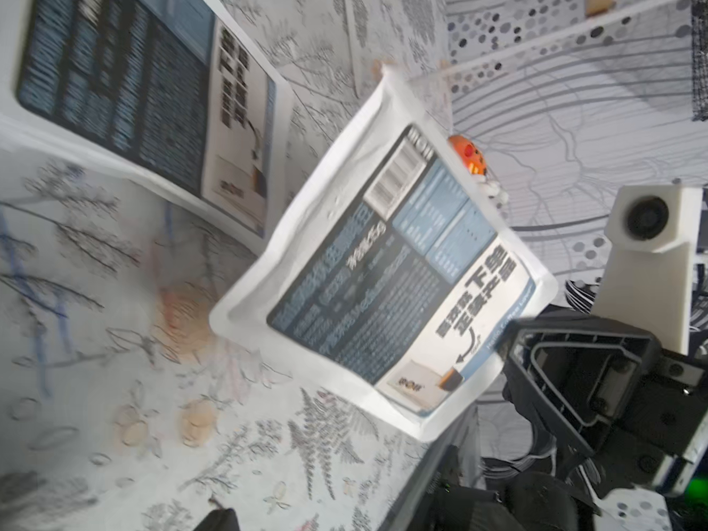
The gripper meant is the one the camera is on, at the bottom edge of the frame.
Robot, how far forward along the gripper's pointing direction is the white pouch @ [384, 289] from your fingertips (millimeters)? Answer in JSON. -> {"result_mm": 63}
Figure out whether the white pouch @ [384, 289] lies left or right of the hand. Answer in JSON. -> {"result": "right"}
